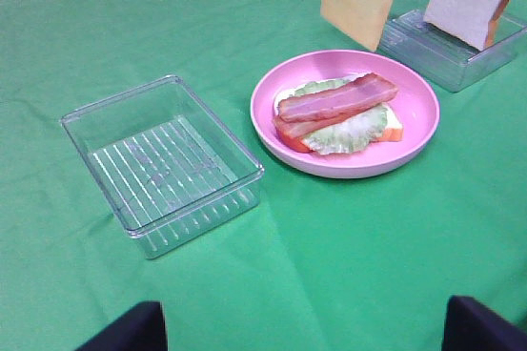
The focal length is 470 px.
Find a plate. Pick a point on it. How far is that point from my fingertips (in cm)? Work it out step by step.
Where the fingertips would meet: pixel (302, 331), depth ~ 12.1 cm
Plate: pixel (414, 104), depth ~ 55.2 cm
Forward = object depth - fingertip depth = 55.2 - 12.1 = 43.1 cm
Right of the fingertips ~ 13.0 cm
Down from the fingertips ~ -15.3 cm
Straight-line distance = sqrt(forward**2 + right**2 + down**2) = sqrt(43.1**2 + 13.0**2 + (-15.3)**2) = 47.5 cm
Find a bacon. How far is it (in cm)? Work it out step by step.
Pixel: (369, 90)
Edges: (281, 118), (393, 84)
Size in the image = sqrt((393 - 281)**2 + (118 - 84)**2) = 117 px
Actual size ~ 13.5 cm
Depth = focal length * actual size / size in the image = 470 * 13.5 / 117 = 54.2 cm
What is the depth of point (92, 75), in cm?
61.8
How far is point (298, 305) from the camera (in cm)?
39.8
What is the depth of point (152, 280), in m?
0.414
